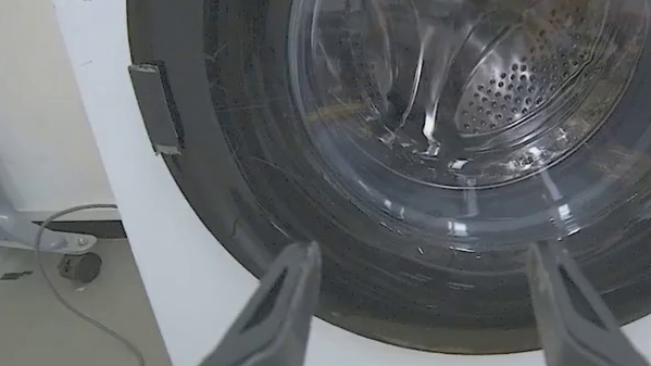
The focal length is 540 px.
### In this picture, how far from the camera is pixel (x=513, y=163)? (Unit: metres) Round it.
0.45 m

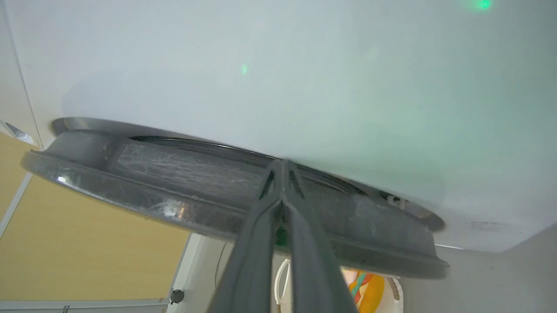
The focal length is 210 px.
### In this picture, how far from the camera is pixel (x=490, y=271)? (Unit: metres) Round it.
0.44 m

